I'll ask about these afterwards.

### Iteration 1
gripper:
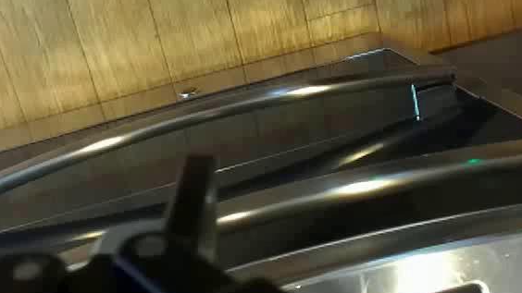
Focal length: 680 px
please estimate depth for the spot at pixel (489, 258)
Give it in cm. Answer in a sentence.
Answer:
Measured from the camera, the spot at pixel (489, 258) is 43.1 centimeters away.
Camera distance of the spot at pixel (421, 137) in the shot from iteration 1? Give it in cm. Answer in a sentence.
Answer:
The z-distance from the camera to the spot at pixel (421, 137) in the shot from iteration 1 is 79.7 centimeters.

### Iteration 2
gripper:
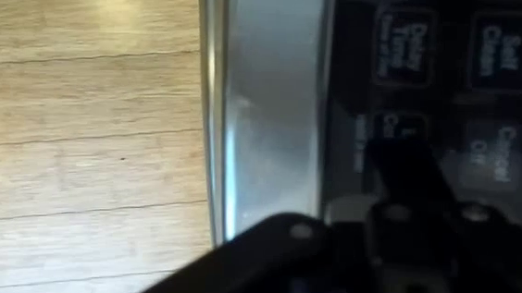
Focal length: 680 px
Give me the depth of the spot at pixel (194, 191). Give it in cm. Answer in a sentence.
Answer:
Looking through the camera, the spot at pixel (194, 191) is about 118.3 centimeters away.
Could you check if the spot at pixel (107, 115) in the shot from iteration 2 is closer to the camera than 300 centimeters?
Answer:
Yes
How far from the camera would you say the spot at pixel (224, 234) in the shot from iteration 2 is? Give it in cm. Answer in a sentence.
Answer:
Looking through the camera, the spot at pixel (224, 234) in the shot from iteration 2 is about 20.1 centimeters away.

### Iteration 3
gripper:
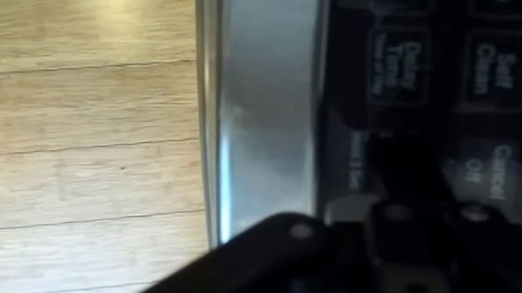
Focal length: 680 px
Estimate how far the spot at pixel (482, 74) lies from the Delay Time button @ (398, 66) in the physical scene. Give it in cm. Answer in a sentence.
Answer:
The distance from the Delay Time button @ (398, 66) to the spot at pixel (482, 74) is 2.0 centimeters.
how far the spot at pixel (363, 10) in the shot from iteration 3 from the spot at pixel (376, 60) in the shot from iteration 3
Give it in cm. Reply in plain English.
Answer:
Straight-line distance, the spot at pixel (363, 10) in the shot from iteration 3 to the spot at pixel (376, 60) in the shot from iteration 3: 1.3 centimeters.
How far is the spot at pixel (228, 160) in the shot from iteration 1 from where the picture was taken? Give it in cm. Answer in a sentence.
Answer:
The distance between the lens and the spot at pixel (228, 160) in the shot from iteration 1 is 86.6 centimeters.
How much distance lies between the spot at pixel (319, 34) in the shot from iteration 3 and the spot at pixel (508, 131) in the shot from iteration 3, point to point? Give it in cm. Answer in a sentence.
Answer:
The spot at pixel (508, 131) in the shot from iteration 3 lies at a distance from the spot at pixel (319, 34) in the shot from iteration 3 of about 5.2 centimeters.
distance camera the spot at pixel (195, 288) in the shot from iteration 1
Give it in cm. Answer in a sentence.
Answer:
In camera coordinates, the spot at pixel (195, 288) in the shot from iteration 1 has a depth of 10.4 centimeters.
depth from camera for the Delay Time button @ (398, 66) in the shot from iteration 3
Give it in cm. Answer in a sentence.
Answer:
The Delay Time button @ (398, 66) in the shot from iteration 3 has a depth from the camera of 16.6 centimeters.
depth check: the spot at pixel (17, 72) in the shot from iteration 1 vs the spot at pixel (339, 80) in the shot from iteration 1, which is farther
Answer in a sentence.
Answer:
From the camera's viewpoint, the farther of the spot at pixel (17, 72) in the shot from iteration 1 and the spot at pixel (339, 80) in the shot from iteration 1 is the spot at pixel (17, 72) in the shot from iteration 1.
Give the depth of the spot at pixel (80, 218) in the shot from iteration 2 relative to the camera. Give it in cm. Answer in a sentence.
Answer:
The camera sees the spot at pixel (80, 218) in the shot from iteration 2 at a depth of 117.7 centimeters.
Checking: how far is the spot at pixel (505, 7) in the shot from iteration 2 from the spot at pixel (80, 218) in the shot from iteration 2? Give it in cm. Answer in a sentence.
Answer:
Measured in 3D, the distance from the spot at pixel (505, 7) in the shot from iteration 2 to the spot at pixel (80, 218) in the shot from iteration 2 is 109.4 centimeters.
